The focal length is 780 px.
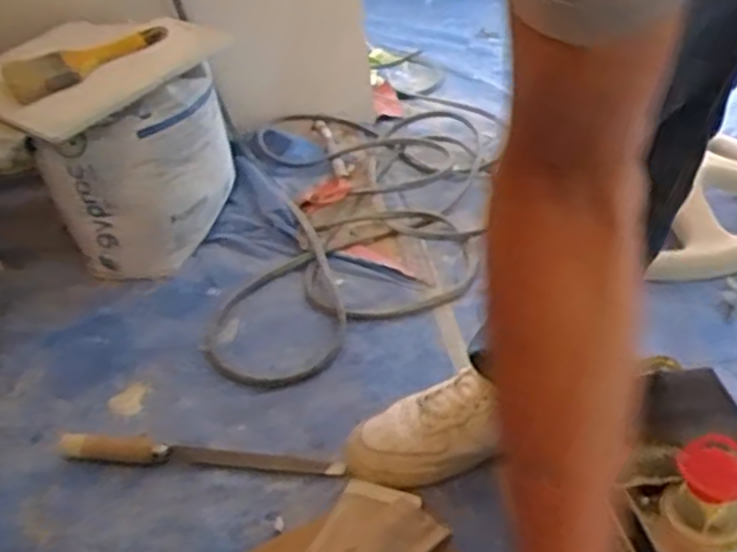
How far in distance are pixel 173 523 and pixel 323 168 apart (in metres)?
0.765

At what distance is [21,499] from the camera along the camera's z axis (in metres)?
0.900

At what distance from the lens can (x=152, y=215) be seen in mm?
1144

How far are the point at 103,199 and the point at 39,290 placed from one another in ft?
0.756

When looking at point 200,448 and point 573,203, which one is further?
point 200,448

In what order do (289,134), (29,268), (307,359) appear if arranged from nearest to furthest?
(307,359)
(29,268)
(289,134)

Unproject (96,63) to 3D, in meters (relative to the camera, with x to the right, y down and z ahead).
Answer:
(-0.395, -0.312, 1.163)

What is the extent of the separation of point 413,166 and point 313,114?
0.817 feet

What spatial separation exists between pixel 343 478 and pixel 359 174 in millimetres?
653

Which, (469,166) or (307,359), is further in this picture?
(469,166)

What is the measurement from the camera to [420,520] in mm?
763

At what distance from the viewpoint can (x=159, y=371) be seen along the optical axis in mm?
1044

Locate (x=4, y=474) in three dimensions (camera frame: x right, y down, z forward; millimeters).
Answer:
(-409, 223, 928)

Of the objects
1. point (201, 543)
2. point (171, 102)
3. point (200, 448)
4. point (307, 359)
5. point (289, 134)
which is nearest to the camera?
point (201, 543)

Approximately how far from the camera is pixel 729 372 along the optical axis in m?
0.884

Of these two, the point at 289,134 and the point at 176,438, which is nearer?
the point at 176,438

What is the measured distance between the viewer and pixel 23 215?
1436mm

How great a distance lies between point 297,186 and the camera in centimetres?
140.8

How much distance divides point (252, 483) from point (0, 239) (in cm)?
77.5

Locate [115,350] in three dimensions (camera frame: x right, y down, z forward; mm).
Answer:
(-335, 97, 1076)

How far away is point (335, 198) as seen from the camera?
1301mm

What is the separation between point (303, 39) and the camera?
1.449m

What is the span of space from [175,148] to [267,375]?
1.196 feet
